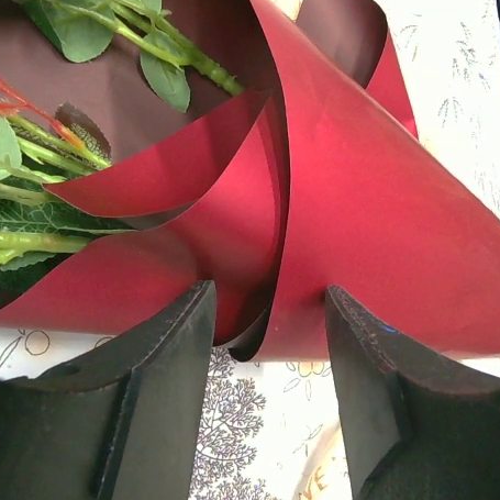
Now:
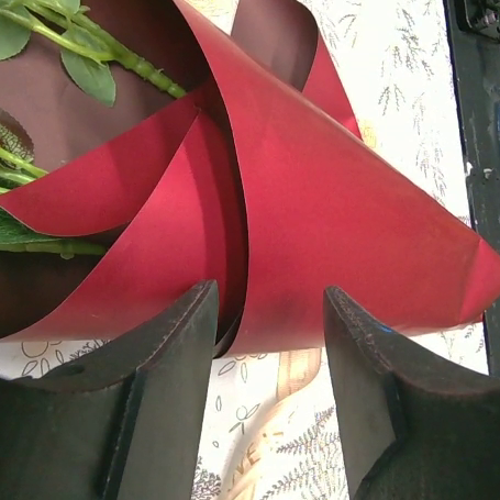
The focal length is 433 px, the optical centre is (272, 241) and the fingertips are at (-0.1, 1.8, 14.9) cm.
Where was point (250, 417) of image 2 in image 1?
[313, 437]
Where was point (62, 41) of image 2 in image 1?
[143, 43]
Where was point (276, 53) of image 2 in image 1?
[340, 45]
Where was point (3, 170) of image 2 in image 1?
[88, 171]
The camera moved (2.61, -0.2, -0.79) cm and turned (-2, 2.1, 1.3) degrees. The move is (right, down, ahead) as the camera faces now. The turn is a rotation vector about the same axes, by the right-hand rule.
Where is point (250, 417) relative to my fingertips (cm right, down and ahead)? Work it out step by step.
Match in image 1: (313, 437)
Lens distortion: small
Without the rotation = (313, 437) rotated by (2, -2.1, -1.3) degrees = (301, 418)
Shift in x = 301 - 250 = 51 px
Pixels from centre = 301 - 272 = 29 px
Depth = (focal length * move right - pixels from centre * move ahead) / shift = (433 * 2.61 - 29 * (-0.79)) / 51 = (1130.13 - (-22.91)) / 51 = 1153.04 / 51 = 22.6 cm
Right of the camera = (x - centre x) * depth / focal length = (250 - 272) * 22.6 / 433 = -1.1 cm
Down from the camera = (y - centre y) * depth / focal length = (417 - 241) * 22.6 / 433 = 9.2 cm
Offset = (right, down, depth) - fingertips = (-1.1, 9.2, 22.6) - (-0.1, 1.8, 14.9) = (-1.0, 7.4, 7.7) cm
Between the fingers? no
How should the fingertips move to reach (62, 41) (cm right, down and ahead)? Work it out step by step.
Match in image 1: (143, 43)
Lens distortion: small
Without the rotation = (143, 43) rotated by (2, -2.1, -1.3) degrees = (118, 25)
Shift in x = 118 - 62 = 56 px
Pixels from centre = 118 - 272 = -154 px
Depth = (focal length * move right - pixels from centre * move ahead) / shift = (433 * 2.61 - (-154) * (-0.79)) / 56 = (1130.13 - 121.66) / 56 = 1008.47 / 56 = 18.0 cm
Right of the camera: about -8.9 cm
Down from the camera: about -8.5 cm
Offset = (right, down, depth) - fingertips = (-8.9, -8.5, 18.0) - (-0.1, 1.8, 14.9) = (-8.8, -10.3, 3.1) cm
Between the fingers? no
